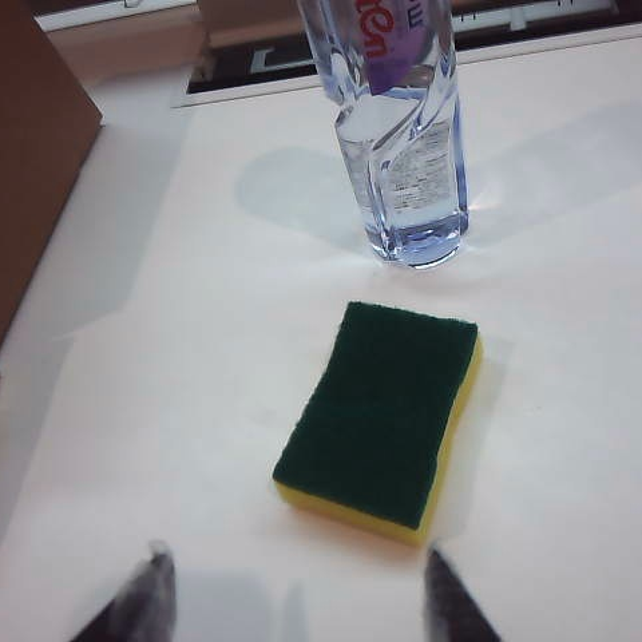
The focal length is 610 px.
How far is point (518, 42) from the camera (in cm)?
45.0
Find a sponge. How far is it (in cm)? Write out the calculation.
Position in the image: (361, 462)
Edge pixels: (344, 520), (409, 312)
Apparent size = √((409 - 344)² + (520 - 312)²) = 218 px
Real size ≈ 10.2 cm
Distance = focal length × real size / apparent size = 610 × 10.2 / 218 = 28.5 cm
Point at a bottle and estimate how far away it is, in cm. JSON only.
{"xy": [383, 52], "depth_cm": 24.0}
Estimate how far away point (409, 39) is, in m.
0.237
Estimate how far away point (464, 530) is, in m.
0.267
